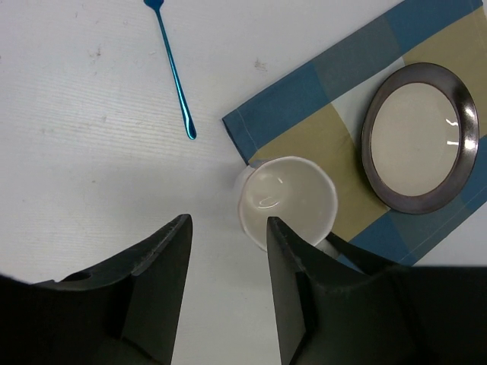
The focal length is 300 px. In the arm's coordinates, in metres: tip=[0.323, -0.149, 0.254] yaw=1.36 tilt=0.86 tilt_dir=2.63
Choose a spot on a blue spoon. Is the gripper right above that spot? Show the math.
Blue spoon: pixel (190, 129)
Spot straight below the gripper: (176, 187)
Offset right in the image ≈ 0.018 m
Offset up in the image ≈ 0.071 m
Image right, in the arm's axes = (cos(yaw), sin(yaw)) = (cos(1.36), sin(1.36)) = (0.209, 0.978)
Image up, in the arm's axes = (-sin(yaw), cos(yaw)) = (-0.978, 0.209)
Move = offset right × image right + offset up × image up = 0.018 × (0.209, 0.978) + 0.071 × (-0.978, 0.209) = (-0.066, 0.032) m
Target = tip + move = (0.323, -0.149) + (-0.066, 0.032) = (0.257, -0.117) m
Length of the move = √((-0.066)² + 0.032²) = 0.073 m
Lined up (within 0.02 m)? 0.073 ≥ 0.02, so no
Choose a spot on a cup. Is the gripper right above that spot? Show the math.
Cup: pixel (290, 188)
Spot straight below the gripper: (176, 187)
Offset right in the image ≈ 0.094 m
Offset up in the image ≈ 0.006 m
Image right, in the arm's axes = (cos(yaw), sin(yaw)) = (cos(1.36), sin(1.36)) = (0.209, 0.978)
Image up, in the arm's axes = (-sin(yaw), cos(yaw)) = (-0.978, 0.209)
Move = offset right × image right + offset up × image up = 0.094 × (0.209, 0.978) + 0.006 × (-0.978, 0.209) = (0.014, 0.093) m
Target = tip + move = (0.323, -0.149) + (0.014, 0.093) = (0.337, -0.056) m
Length of the move = √(0.014² + 0.093²) = 0.094 m
Lined up (within 0.02 m)? 0.094 ≥ 0.02, so no
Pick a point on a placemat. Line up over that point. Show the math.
Placemat: pixel (308, 117)
Spot straight below the gripper: (176, 187)
Offset right in the image ≈ 0.177 m
Offset up in the image ≈ 0.093 m
Image right, in the arm's axes = (cos(yaw), sin(yaw)) = (cos(1.36), sin(1.36)) = (0.209, 0.978)
Image up, in the arm's axes = (-sin(yaw), cos(yaw)) = (-0.978, 0.209)
Move = offset right × image right + offset up × image up = 0.177 × (0.209, 0.978) + 0.093 × (-0.978, 0.209) = (-0.054, 0.193) m
Target = tip + move = (0.323, -0.149) + (-0.054, 0.193) = (0.269, 0.044) m
Length of the move = √((-0.054)² + 0.193²) = 0.200 m
Lined up before the move (within 0.02 m)? 0.200 ≥ 0.02, so no
